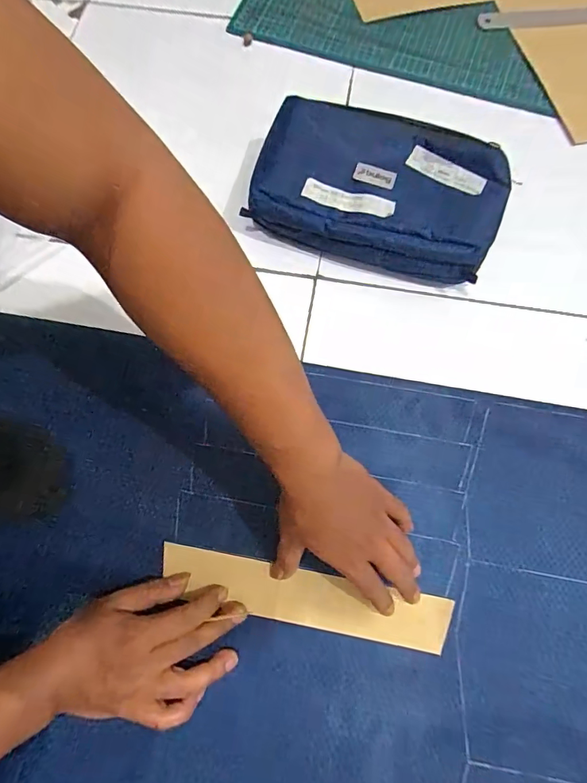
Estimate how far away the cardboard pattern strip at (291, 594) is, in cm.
40.2
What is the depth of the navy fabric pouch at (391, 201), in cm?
49.8
